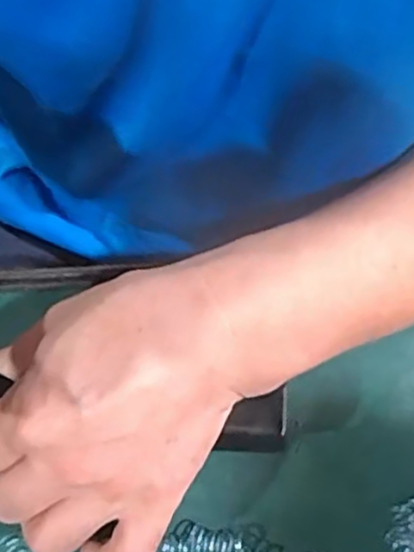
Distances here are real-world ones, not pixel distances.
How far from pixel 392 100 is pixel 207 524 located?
0.20 meters

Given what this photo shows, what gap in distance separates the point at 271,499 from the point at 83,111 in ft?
0.66

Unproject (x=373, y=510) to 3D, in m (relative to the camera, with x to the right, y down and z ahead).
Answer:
(0.082, 0.115, 0.325)

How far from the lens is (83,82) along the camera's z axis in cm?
29.5

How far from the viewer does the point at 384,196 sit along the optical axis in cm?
25.9

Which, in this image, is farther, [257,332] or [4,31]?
[4,31]

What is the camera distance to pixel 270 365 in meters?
0.26

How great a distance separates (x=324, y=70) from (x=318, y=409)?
0.520ft

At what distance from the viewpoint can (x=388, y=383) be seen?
1.115 ft

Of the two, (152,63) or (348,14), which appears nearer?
(348,14)

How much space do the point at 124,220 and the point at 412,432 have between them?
7.96 inches

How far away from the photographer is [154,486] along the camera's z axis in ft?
0.85

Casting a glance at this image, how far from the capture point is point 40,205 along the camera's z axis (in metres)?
0.43

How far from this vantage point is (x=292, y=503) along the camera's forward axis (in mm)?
323

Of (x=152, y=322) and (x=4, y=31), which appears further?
(x=4, y=31)

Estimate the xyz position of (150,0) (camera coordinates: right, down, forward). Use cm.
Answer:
(-1.9, -9.1, 24.1)

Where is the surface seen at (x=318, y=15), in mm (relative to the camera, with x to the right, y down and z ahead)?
(37, -85, 240)

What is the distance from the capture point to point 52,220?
43.7 centimetres

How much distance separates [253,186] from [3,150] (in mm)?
194

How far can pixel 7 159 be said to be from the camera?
441mm

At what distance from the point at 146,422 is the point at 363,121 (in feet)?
0.46
